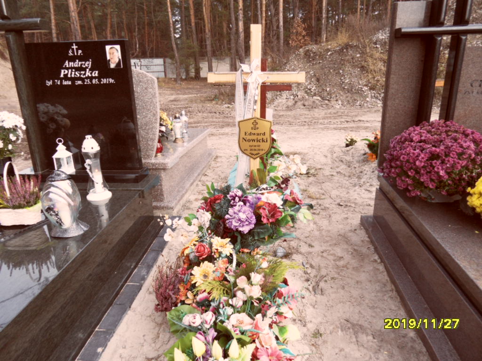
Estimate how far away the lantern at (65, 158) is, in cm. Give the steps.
Edge pixels: (59, 137), (67, 174)
Actual span ≈ 32.1 cm
Apparent span = √((67 - 59)² + (174 - 137)²) = 38 px
Focal length ≈ 330 px
Depth = focal length × actual span / apparent span = 330 × 32.1 / 38 = 278.8 cm
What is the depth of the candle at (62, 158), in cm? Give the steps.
Edge pixels: (59, 137), (67, 174)
Actual span ≈ 32.2 cm
Apparent span = √((67 - 59)² + (174 - 137)²) = 38 px
Depth = focal length × actual span / apparent span = 330 × 32.2 / 38 = 279.6 cm
